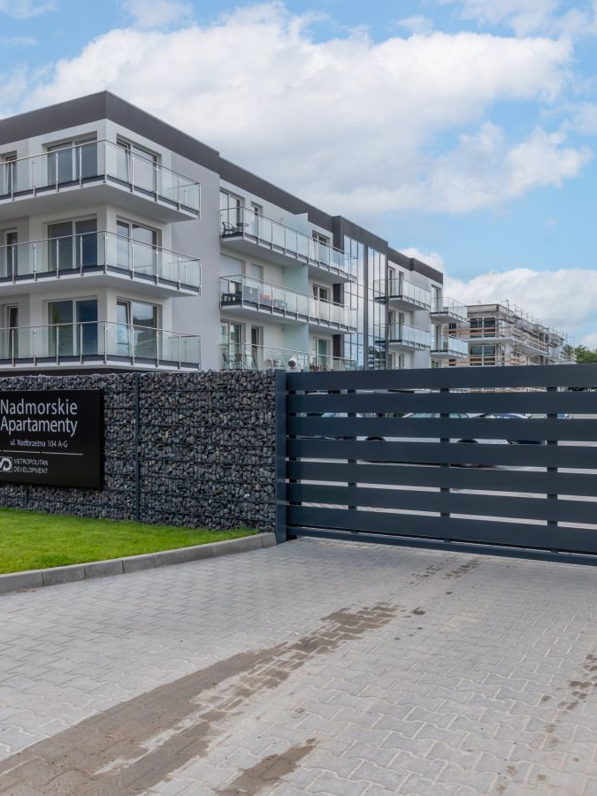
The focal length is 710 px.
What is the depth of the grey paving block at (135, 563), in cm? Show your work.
Edge pixels: (122, 566), (153, 560)
Actual size ≈ 34.2 cm
Apparent size = sqrt((153 - 122)^2 + (566 - 560)^2) = 32 px
Distance = focal length * actual size / apparent size = 710 * 34.2 / 32 = 758.8 cm
